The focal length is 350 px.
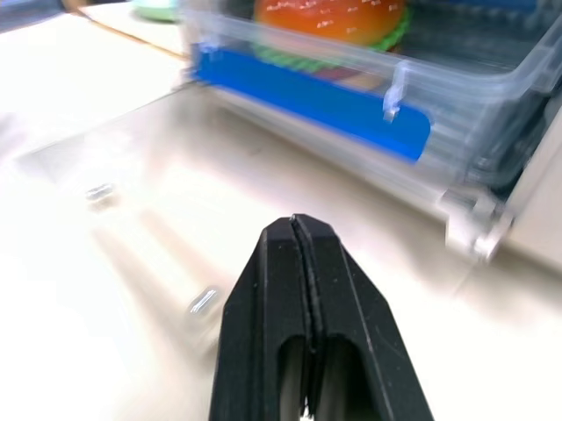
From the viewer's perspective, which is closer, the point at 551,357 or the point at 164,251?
the point at 551,357

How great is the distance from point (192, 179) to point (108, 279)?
3.38 inches

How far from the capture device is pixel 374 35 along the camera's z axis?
0.196 meters

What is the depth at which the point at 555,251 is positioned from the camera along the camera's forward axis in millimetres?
132

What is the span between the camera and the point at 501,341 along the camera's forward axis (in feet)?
0.471

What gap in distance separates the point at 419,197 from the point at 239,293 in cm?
12.3

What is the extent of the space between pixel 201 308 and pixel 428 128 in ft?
0.419

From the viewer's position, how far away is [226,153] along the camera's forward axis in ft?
0.837

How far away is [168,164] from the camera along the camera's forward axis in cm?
24.7

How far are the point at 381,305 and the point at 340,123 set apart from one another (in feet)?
0.390

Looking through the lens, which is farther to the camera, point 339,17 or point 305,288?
point 339,17

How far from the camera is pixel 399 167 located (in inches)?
6.48

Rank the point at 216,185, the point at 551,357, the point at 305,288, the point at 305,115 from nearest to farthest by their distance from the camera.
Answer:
the point at 305,288 → the point at 551,357 → the point at 305,115 → the point at 216,185

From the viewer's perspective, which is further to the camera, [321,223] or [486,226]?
[486,226]

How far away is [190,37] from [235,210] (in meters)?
0.125

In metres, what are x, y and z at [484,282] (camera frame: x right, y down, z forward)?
(0.100, 0.035, 0.164)

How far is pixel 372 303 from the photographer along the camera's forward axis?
2.51 inches

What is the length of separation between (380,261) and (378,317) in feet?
0.400

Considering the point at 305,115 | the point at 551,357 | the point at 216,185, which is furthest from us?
the point at 216,185

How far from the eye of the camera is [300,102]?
0.182m

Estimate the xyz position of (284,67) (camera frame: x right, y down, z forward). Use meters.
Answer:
(0.005, -0.078, 0.189)

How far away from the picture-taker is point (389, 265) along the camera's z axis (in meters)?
0.176

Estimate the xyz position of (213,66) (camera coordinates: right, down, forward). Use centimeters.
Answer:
(-3.9, -9.2, 22.0)
